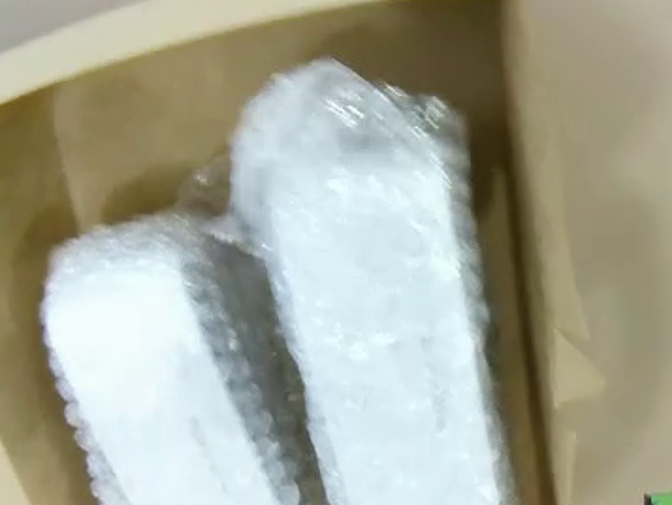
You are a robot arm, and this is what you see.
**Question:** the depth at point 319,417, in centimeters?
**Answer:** About 19.6 cm.

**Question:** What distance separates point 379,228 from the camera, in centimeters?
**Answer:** About 18.2 cm.

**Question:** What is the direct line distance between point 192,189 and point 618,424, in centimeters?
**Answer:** About 19.5 cm.

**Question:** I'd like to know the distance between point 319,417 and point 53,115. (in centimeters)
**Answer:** About 17.0 cm.

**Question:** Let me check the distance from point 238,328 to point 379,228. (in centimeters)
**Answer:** About 6.3 cm.

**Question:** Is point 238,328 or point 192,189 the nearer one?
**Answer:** Point 238,328.

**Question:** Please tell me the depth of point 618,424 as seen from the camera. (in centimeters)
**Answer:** About 26.0 cm.

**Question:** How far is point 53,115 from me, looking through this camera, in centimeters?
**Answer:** About 26.6 cm.

